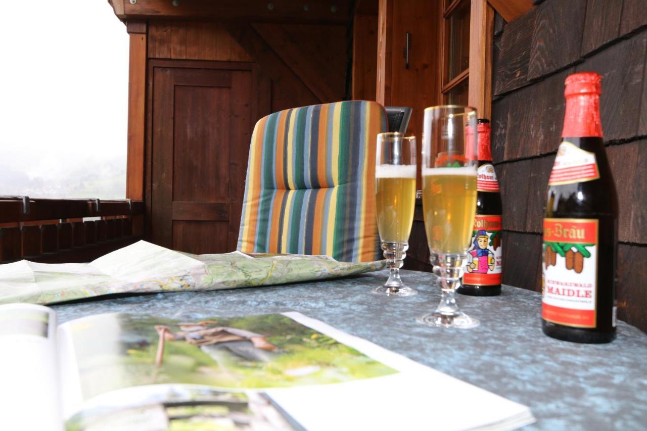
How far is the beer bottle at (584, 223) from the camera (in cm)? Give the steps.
Endpoints: (585, 72), (577, 342)
Physical span ≈ 29.9 cm
Apparent span = sqrt((585 - 577)^2 + (342 - 72)^2) = 270 px
Focal length ≈ 470 px
Distance = focal length * physical span / apparent span = 470 * 29.9 / 270 = 52.0 cm
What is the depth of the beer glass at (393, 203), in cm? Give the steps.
Endpoints: (396, 132), (395, 295)
Physical span ≈ 27.4 cm
Apparent span = sqrt((396 - 395)^2 + (295 - 132)^2) = 163 px
Distance = focal length * physical span / apparent span = 470 * 27.4 / 163 = 79.0 cm
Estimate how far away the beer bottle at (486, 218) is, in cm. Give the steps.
Endpoints: (489, 121), (469, 295)
Physical span ≈ 28.5 cm
Apparent span = sqrt((489 - 469)^2 + (295 - 121)^2) = 175 px
Distance = focal length * physical span / apparent span = 470 * 28.5 / 175 = 76.5 cm
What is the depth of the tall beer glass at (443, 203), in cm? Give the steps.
Endpoints: (447, 105), (447, 327)
Physical span ≈ 27.1 cm
Apparent span = 327 - 105 = 222 px
Distance = focal length * physical span / apparent span = 470 * 27.1 / 222 = 57.4 cm
